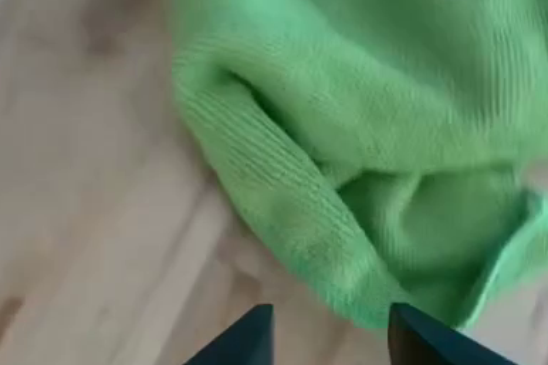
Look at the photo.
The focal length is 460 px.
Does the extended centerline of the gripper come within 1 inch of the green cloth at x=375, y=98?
no
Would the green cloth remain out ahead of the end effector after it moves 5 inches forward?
no
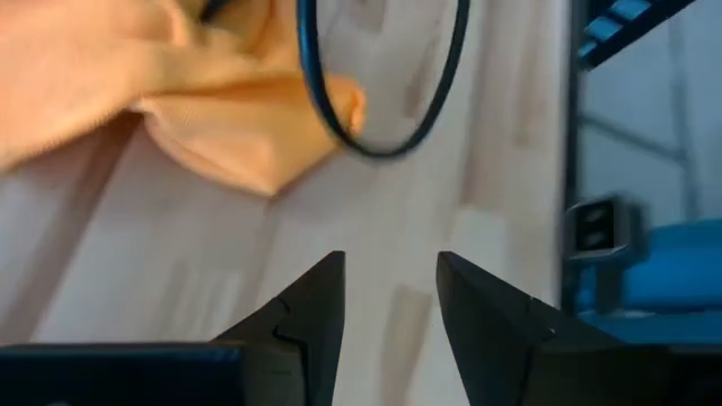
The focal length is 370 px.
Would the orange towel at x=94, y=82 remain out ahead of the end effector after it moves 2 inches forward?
yes
